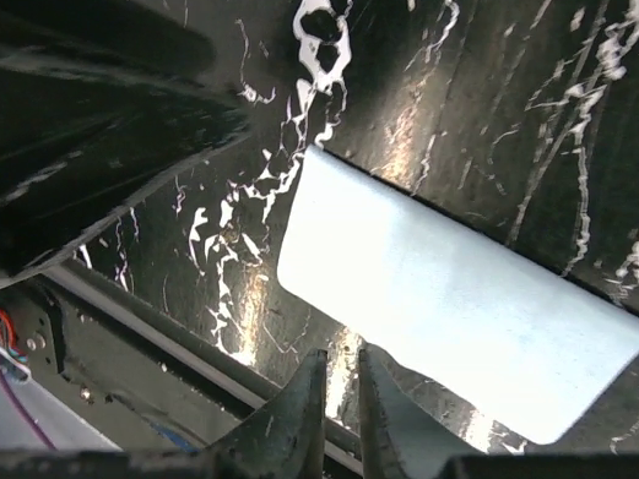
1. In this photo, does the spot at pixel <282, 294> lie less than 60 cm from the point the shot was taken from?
Yes
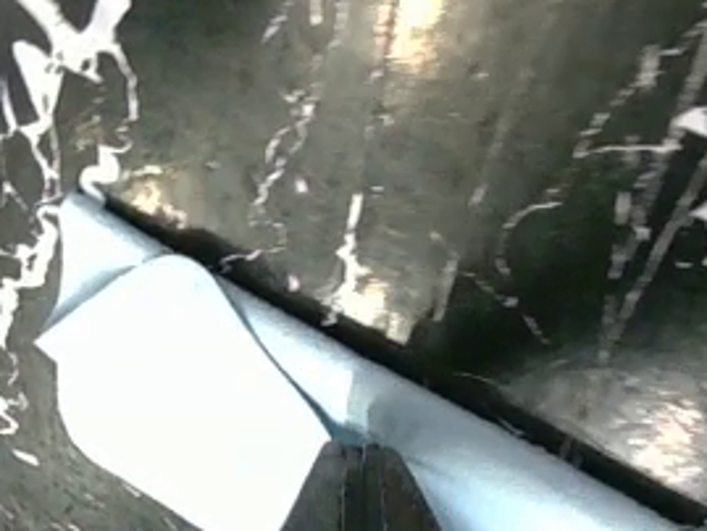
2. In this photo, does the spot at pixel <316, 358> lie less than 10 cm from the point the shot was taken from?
No
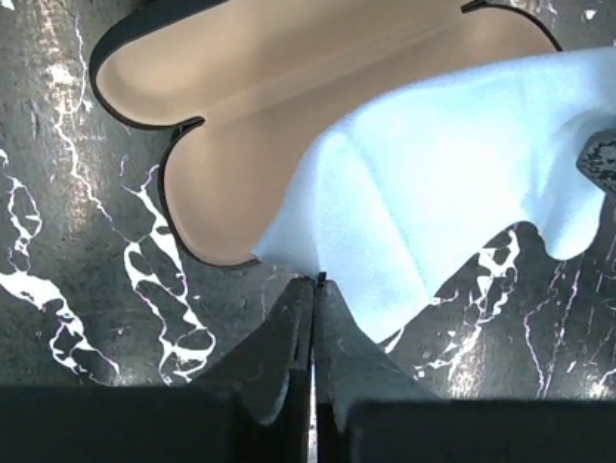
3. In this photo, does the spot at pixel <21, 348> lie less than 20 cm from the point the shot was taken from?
No
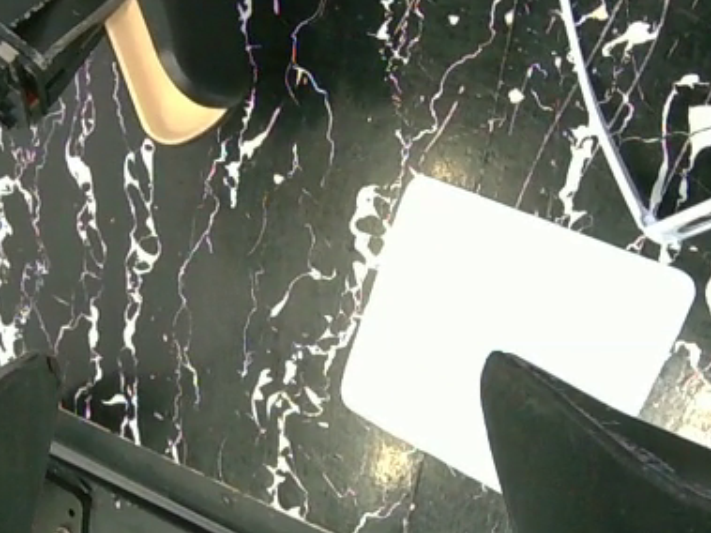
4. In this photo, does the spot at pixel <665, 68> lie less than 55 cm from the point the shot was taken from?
Yes
